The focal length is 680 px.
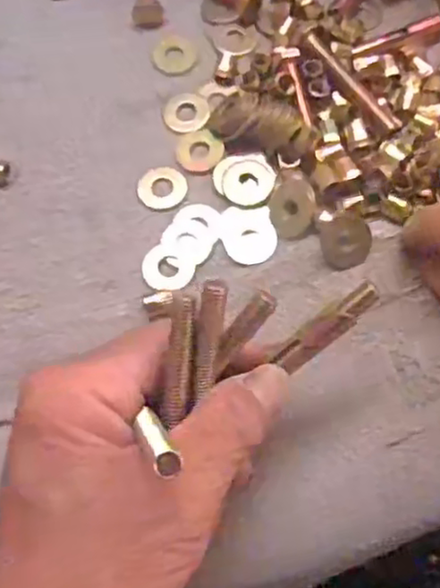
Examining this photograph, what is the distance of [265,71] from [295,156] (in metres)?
0.05

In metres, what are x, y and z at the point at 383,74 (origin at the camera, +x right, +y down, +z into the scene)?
(0.072, -0.096, 0.296)

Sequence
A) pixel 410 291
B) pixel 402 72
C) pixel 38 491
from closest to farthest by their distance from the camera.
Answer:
pixel 38 491 → pixel 410 291 → pixel 402 72

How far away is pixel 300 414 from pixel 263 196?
9.3 centimetres

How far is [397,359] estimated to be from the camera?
0.26 meters

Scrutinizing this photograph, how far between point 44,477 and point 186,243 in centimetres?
12.4

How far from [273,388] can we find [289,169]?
0.11 meters

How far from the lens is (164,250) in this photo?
27.8 centimetres

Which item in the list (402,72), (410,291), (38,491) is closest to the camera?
(38,491)

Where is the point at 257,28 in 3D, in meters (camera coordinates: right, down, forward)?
(0.017, -0.121, 0.314)

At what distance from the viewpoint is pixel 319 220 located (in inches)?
10.52

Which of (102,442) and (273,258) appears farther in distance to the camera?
(273,258)

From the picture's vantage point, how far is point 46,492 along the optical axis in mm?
178

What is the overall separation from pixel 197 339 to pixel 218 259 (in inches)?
3.18

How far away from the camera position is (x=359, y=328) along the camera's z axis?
25.8cm

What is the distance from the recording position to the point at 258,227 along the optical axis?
0.28 meters

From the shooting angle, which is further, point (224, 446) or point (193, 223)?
point (193, 223)

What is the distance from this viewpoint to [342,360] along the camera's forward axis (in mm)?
252

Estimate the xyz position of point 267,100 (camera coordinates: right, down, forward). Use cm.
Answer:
(2.0, -8.1, 28.8)

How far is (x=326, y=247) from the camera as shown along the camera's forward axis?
268 millimetres

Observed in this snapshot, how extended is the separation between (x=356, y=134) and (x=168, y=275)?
0.10 m

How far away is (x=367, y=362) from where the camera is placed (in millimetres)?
253

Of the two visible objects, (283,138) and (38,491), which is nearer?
(38,491)
